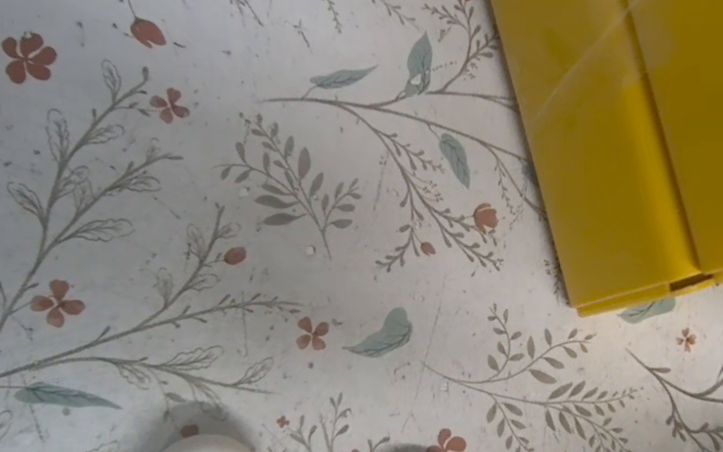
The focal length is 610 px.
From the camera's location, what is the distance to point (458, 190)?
260mm

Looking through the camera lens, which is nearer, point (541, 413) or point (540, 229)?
point (541, 413)

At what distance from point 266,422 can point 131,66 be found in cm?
12.9

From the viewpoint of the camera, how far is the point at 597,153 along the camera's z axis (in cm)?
21.8

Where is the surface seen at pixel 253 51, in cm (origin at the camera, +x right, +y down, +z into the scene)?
(-3.9, -6.1, 25.3)

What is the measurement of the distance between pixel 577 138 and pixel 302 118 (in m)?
0.106

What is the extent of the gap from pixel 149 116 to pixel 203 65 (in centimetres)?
2.8

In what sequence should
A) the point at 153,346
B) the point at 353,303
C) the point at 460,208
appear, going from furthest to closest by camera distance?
the point at 460,208
the point at 353,303
the point at 153,346

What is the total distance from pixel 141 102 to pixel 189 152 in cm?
2.3

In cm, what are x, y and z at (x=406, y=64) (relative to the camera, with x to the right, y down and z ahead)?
(2.1, -6.2, 26.8)

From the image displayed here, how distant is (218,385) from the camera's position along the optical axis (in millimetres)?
218

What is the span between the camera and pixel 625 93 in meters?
0.201

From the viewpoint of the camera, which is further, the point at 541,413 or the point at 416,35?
the point at 416,35

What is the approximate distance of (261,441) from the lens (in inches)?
8.53

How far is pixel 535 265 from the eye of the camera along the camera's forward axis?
0.853ft

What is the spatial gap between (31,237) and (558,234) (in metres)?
0.193

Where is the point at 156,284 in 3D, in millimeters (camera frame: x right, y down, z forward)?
(-69, 21, 222)

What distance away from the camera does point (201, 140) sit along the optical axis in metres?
0.239

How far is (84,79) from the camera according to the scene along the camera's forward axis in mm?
235

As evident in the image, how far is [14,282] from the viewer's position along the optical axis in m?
0.212

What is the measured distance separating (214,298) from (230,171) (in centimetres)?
4.5

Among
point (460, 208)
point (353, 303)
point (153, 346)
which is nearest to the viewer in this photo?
point (153, 346)

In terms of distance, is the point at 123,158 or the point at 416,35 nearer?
the point at 123,158
